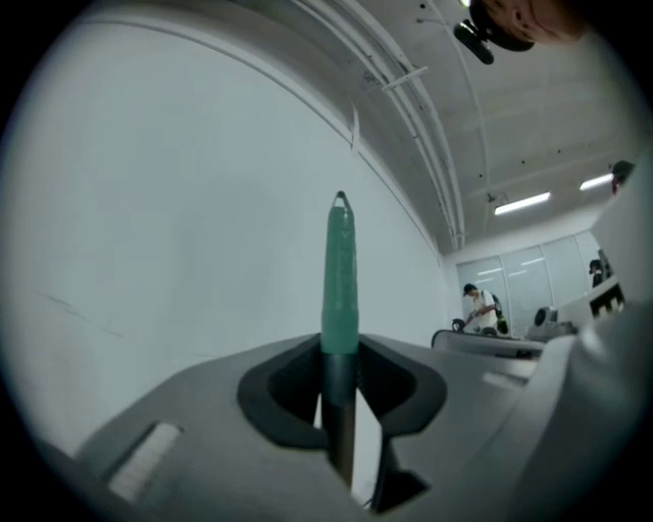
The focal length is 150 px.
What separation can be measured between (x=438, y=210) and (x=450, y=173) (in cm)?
166.7

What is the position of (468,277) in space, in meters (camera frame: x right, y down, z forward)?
(3.114, 0.417, 2.814)

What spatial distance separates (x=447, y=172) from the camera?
1.43m

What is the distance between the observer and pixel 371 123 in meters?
1.39

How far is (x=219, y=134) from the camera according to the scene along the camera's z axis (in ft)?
0.87

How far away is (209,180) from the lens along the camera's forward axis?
0.25m

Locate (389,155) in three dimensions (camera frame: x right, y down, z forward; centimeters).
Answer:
(67.2, -122.0, 154.2)

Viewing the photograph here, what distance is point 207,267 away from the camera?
0.23 metres

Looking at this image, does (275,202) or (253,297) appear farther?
(275,202)

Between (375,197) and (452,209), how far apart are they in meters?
1.99

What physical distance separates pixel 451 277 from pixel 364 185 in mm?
3588

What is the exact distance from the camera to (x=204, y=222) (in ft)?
0.77

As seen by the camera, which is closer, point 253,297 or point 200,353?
point 200,353

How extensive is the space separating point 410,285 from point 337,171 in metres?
0.86

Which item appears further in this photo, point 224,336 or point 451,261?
point 451,261

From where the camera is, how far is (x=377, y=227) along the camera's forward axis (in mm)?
747

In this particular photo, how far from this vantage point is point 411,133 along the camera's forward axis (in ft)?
3.50
